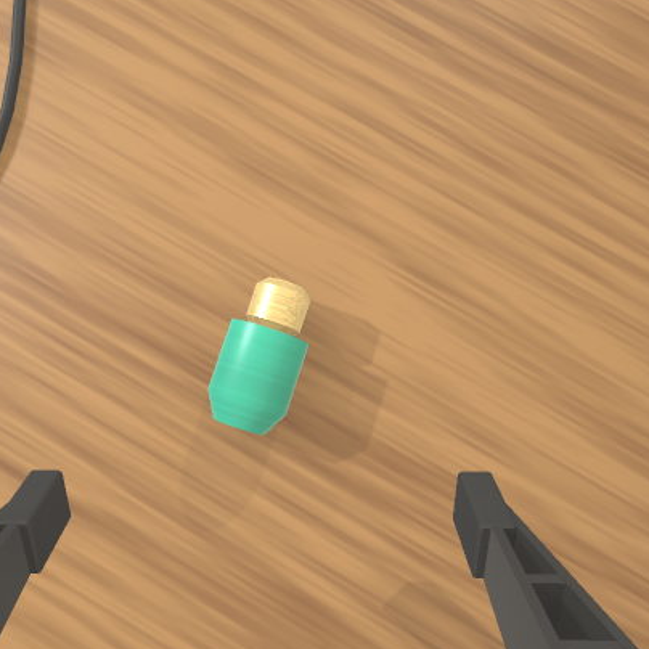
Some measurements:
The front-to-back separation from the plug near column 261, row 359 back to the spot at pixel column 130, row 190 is 2.6 centimeters.
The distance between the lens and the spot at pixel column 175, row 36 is 18.4 centimeters.
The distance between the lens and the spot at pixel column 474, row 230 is 18.3 centimeters.
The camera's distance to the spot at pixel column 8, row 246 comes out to 17.3 centimeters.
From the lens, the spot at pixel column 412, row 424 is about 17.5 centimeters away.
